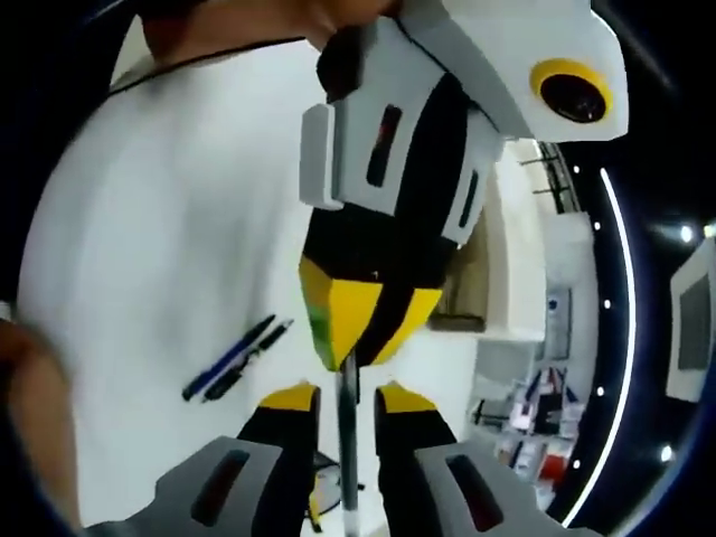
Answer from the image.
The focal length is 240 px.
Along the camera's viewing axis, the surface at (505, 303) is 6.3 inches out.
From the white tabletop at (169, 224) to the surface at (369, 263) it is 8.7 inches.
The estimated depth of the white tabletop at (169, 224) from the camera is 7.1 inches.
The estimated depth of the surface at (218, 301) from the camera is 8.6 inches.
